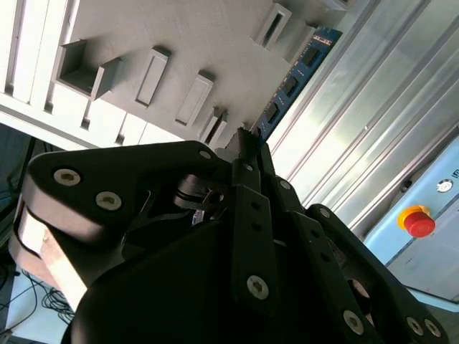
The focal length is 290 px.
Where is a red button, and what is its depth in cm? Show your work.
Position in the image: (419, 225)
Edges: (414, 213), (426, 236)
Span in pixels = √((426 - 414)² + (236 - 213)²) = 26 px
Physical span ≈ 2.8 cm
Distance from the camera = focal length × physical span / span in pixels = 290 × 2.8 / 26 = 31.2 cm
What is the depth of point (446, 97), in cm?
29.4
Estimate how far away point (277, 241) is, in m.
0.10
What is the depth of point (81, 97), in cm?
29.6
